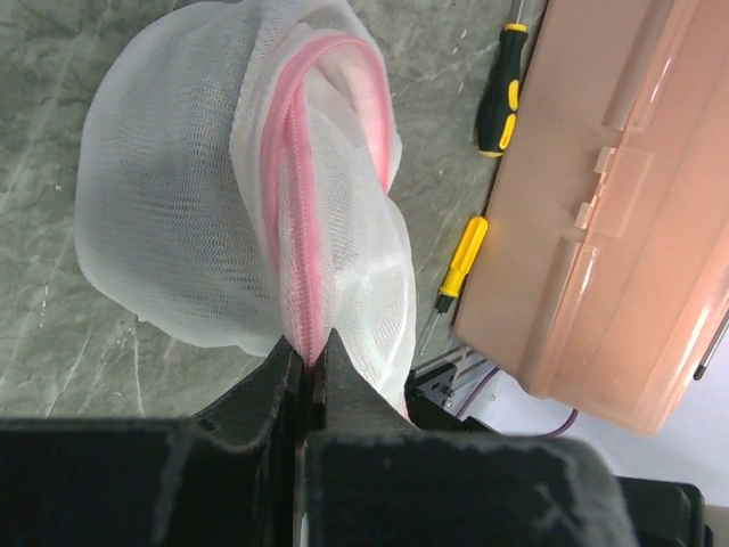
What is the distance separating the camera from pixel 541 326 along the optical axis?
462mm

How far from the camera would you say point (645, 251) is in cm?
41.0

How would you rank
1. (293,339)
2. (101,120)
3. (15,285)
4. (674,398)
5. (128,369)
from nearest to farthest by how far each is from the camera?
(293,339), (101,120), (15,285), (128,369), (674,398)

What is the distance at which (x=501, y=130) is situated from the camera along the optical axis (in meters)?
0.413

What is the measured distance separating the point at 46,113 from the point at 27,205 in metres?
0.038

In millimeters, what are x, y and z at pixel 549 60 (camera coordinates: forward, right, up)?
(434, 160, 184)

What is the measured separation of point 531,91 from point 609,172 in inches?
4.15

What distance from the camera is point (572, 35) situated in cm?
42.1

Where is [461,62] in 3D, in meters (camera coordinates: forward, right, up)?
(0.380, 0.074, 0.161)

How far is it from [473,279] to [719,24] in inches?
10.84

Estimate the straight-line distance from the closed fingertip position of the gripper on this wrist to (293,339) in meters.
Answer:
0.025

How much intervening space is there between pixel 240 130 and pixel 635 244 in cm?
37.5

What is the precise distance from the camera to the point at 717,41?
36.3 cm

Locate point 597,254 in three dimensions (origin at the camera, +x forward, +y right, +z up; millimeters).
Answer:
(424, 195, 16)

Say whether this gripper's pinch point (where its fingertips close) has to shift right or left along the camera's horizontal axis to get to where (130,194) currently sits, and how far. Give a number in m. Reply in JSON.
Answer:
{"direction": "left", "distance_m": 0.063}

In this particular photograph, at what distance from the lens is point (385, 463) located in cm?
3.3

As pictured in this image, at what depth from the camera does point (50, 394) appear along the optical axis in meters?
0.229

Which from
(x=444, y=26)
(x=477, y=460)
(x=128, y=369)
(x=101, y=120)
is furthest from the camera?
(x=444, y=26)

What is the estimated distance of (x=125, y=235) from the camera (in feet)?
0.542

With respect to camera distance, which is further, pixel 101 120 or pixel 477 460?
pixel 101 120

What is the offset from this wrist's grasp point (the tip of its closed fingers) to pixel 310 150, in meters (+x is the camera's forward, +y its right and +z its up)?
(-0.014, 0.000, 0.052)

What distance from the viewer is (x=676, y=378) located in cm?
42.0

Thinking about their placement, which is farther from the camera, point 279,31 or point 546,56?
point 546,56

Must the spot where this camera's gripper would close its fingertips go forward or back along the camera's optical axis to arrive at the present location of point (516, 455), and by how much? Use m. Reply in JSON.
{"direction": "back", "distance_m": 0.115}

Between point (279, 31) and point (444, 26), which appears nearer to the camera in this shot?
point (279, 31)

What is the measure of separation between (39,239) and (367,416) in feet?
0.611

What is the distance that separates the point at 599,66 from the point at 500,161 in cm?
11.3
